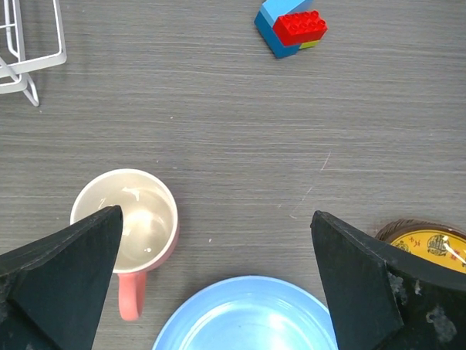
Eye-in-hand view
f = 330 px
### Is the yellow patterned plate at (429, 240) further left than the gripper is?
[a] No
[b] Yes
a

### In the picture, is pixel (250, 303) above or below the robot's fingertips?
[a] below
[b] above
a

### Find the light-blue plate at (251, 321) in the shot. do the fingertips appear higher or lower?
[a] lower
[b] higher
b

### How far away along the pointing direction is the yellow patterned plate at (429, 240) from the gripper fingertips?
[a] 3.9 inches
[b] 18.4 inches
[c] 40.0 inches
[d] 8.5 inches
a

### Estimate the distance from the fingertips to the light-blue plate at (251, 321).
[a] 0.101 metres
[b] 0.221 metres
b

